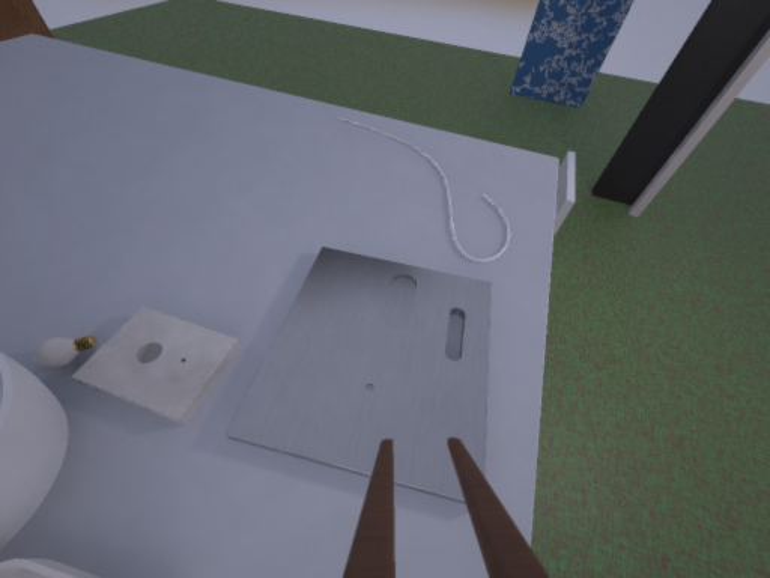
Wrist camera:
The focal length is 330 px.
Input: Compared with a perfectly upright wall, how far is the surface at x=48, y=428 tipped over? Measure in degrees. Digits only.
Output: 8
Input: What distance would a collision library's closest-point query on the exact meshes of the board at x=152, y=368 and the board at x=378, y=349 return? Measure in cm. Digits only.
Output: 3.2
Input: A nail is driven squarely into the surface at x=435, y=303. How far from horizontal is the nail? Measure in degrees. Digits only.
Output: 90
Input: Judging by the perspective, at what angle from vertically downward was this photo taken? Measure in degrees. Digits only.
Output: 39
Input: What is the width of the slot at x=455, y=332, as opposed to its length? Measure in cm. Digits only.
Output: 1.6
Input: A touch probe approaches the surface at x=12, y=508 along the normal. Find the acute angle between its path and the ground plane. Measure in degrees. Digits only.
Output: 9
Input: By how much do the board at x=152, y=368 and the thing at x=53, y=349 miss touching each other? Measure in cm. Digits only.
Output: 0.8
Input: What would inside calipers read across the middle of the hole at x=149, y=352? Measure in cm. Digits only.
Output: 2.0
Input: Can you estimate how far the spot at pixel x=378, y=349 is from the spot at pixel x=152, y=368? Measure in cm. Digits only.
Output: 19.3
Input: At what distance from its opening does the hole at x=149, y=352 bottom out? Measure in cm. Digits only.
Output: 0.9
